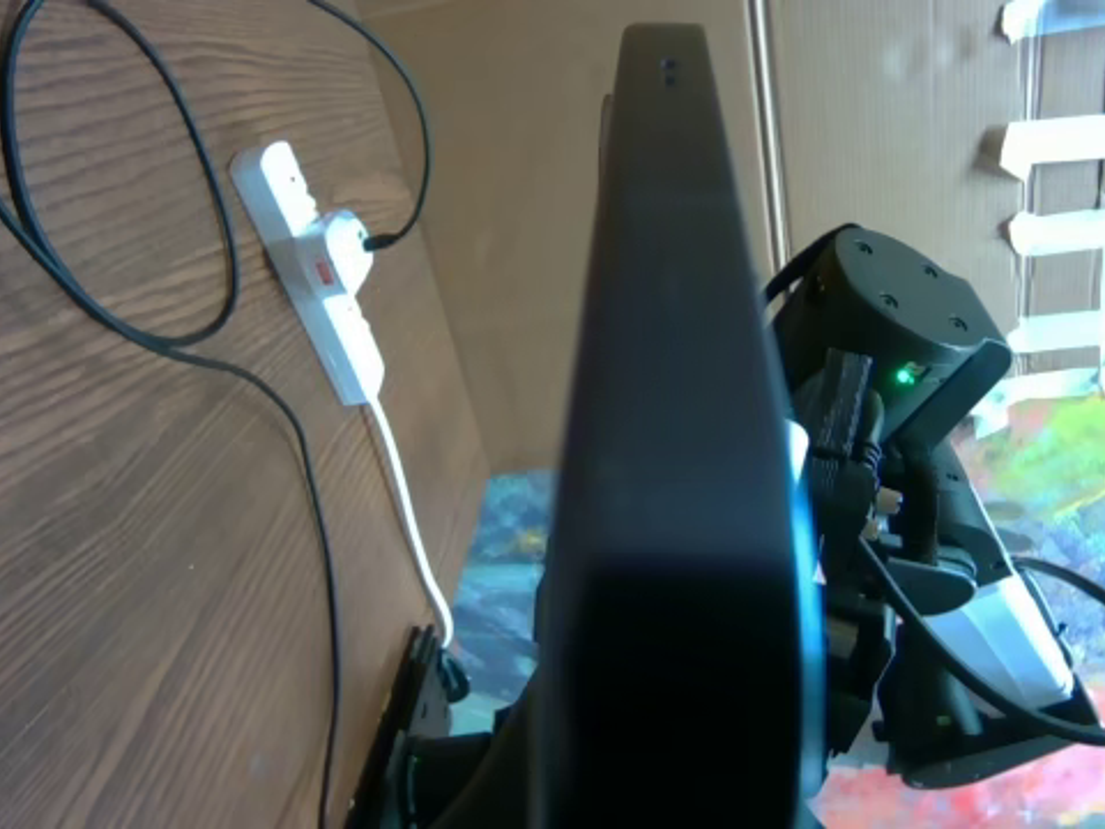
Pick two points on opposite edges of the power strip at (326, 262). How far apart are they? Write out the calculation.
True span ≈ 20.6 cm
Edges: (269, 145), (383, 378)
Span in the image = √((383 - 269)² + (378 - 145)²) = 259 px
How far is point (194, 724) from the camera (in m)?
0.375
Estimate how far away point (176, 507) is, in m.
0.390
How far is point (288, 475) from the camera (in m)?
0.512
